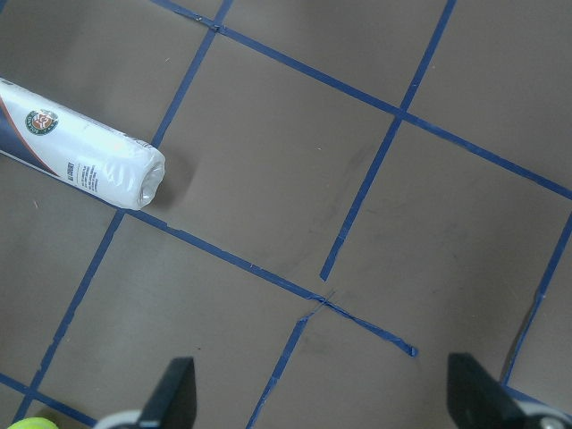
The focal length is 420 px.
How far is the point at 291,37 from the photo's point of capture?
1.621ft

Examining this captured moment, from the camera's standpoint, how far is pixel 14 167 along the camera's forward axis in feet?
1.589

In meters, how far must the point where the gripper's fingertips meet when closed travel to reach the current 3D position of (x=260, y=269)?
0.326

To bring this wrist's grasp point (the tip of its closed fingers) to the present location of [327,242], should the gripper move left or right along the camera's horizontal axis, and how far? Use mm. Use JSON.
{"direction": "right", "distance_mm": 35}

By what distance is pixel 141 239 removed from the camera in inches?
19.02

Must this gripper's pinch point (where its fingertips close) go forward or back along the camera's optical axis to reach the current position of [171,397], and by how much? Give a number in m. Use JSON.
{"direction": "back", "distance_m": 0.042}

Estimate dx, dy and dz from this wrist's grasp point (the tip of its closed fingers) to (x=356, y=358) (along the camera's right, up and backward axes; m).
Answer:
(0.068, -0.108, -0.321)

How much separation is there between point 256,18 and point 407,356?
436 mm

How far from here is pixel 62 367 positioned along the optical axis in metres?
0.476

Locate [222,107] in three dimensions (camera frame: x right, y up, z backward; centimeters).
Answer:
(-7.7, 12.8, -49.0)

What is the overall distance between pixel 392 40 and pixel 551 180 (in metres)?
0.252

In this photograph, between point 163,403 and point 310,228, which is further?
point 310,228

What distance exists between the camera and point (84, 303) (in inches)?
18.86

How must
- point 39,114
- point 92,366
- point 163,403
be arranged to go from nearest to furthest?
1. point 163,403
2. point 39,114
3. point 92,366

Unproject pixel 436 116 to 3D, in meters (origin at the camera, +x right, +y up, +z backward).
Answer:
(0.177, 0.118, -0.493)

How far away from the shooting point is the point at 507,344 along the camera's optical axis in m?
0.484

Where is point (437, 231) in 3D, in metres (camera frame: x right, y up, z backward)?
(0.177, -0.019, -0.488)

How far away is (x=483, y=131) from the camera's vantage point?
0.493 metres

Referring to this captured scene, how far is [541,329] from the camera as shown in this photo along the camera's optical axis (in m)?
0.485

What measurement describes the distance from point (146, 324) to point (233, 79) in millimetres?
304

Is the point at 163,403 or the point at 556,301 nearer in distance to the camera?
the point at 163,403

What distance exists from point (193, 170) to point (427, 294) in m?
0.310

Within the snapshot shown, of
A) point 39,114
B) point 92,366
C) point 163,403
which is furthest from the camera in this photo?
point 92,366

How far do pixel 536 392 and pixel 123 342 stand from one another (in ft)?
1.586

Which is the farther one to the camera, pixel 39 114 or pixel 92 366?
pixel 92 366

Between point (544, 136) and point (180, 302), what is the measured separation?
1.553 feet

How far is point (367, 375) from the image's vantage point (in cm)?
48.0
